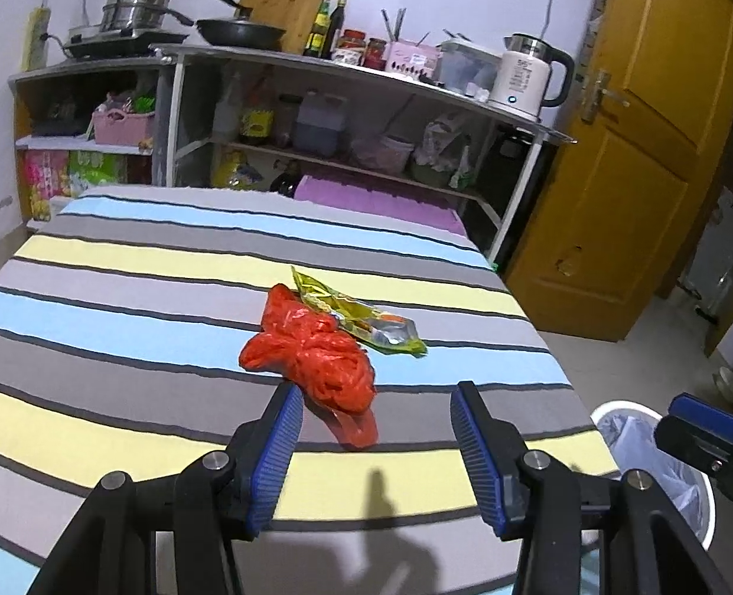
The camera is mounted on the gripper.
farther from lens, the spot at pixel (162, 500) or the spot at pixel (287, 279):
spot at pixel (287, 279)
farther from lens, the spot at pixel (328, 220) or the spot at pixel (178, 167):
spot at pixel (178, 167)
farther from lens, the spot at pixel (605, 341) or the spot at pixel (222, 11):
spot at pixel (605, 341)
